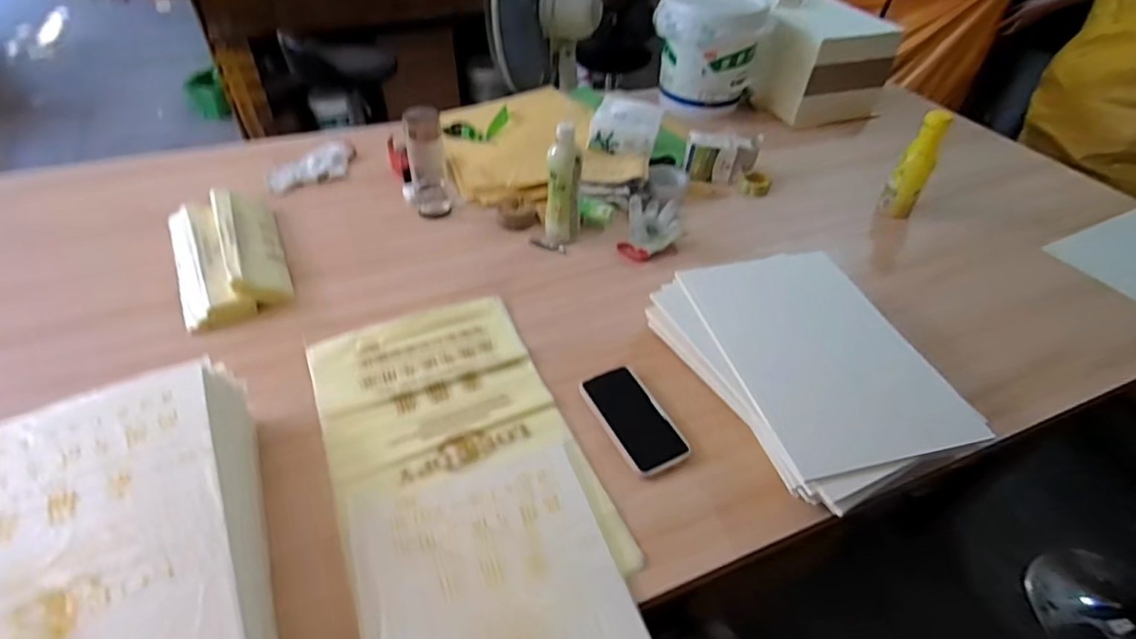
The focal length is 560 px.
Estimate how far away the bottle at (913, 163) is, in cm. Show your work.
Edge pixels: (946, 109), (889, 216)
Physical size across the view ~ 23.6 cm
Size in pixels = sqrt((946 - 889)**2 + (216 - 109)**2) = 121 px
Distance from the camera = focal length * physical size / size in pixels = 560 * 23.6 / 121 = 109.2 cm
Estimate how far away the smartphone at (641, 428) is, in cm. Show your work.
Edge pixels: (602, 373), (669, 468)
Physical size across the view ~ 15.1 cm
Size in pixels = sqrt((669 - 602)**2 + (468 - 373)**2) = 116 px
Distance from the camera = focal length * physical size / size in pixels = 560 * 15.1 / 116 = 72.9 cm
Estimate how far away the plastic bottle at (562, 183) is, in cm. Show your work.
Edge pixels: (565, 120), (561, 246)
Physical size across the view ~ 21.8 cm
Size in pixels = sqrt((565 - 561)**2 + (246 - 120)**2) = 126 px
Distance from the camera = focal length * physical size / size in pixels = 560 * 21.8 / 126 = 96.9 cm
